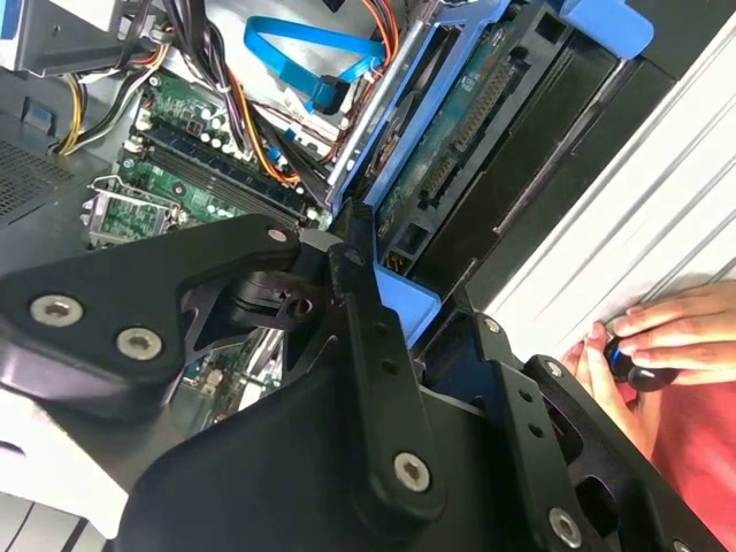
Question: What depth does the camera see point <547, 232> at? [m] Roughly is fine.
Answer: 0.22 metres

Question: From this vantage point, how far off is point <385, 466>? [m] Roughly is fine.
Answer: 0.06 metres

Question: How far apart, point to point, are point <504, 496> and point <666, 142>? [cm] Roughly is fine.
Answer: 40 centimetres

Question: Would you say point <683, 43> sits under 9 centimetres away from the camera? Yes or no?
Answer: no

